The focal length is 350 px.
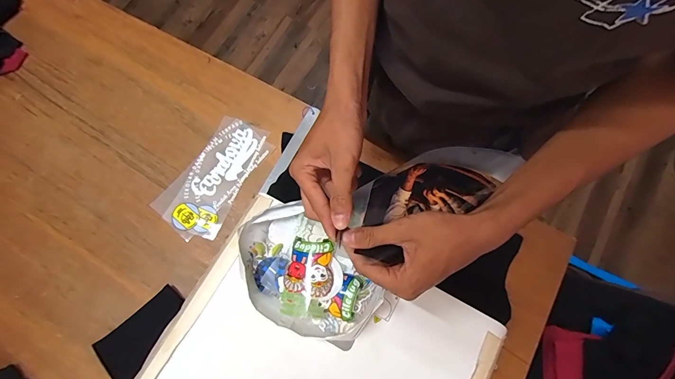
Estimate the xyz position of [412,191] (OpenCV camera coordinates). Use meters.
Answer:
(0.080, 0.002, 0.374)

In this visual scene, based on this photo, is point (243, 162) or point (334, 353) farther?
point (243, 162)

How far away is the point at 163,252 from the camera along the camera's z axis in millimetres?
674

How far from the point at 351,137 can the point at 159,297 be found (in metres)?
0.520

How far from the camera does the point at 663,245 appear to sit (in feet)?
4.743

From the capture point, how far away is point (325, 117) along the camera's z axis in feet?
1.135

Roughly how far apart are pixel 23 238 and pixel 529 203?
863 mm

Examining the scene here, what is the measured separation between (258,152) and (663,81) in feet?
2.001

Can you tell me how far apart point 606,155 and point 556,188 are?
0.173 ft

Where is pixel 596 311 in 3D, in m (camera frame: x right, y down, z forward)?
(0.599, 0.282, 0.815)

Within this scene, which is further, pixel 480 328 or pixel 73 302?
pixel 73 302

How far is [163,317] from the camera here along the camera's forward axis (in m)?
0.635

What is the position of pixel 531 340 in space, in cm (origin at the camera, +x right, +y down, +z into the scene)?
(34.0, 26.6, 61.7)

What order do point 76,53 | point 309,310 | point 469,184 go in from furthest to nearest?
point 76,53
point 309,310
point 469,184

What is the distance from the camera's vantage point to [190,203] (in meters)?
0.692

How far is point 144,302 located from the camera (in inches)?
25.31

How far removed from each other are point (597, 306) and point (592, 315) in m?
0.025

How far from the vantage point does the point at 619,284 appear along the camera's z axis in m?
0.829

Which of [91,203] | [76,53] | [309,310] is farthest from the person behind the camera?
[76,53]

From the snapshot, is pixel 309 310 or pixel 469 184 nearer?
pixel 469 184

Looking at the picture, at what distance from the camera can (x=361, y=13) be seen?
362 mm

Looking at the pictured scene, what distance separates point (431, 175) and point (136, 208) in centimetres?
59.2

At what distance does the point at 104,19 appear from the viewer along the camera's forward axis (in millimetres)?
829
